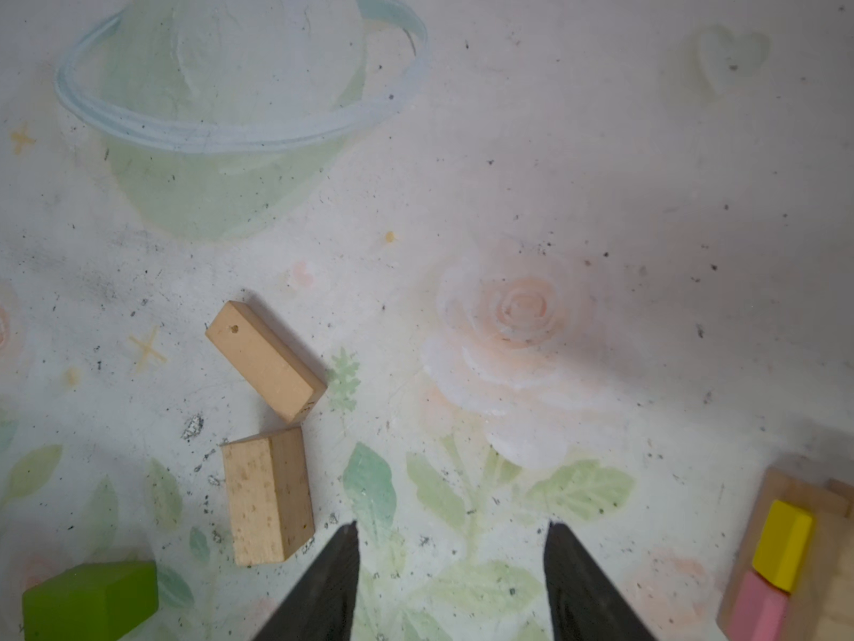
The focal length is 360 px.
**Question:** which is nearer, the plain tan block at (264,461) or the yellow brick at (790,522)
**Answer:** yellow brick

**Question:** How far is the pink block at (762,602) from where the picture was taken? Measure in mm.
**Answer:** 147

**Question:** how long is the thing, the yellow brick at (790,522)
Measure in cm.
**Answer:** 3.1

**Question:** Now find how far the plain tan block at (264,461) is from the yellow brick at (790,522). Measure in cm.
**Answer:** 24.0

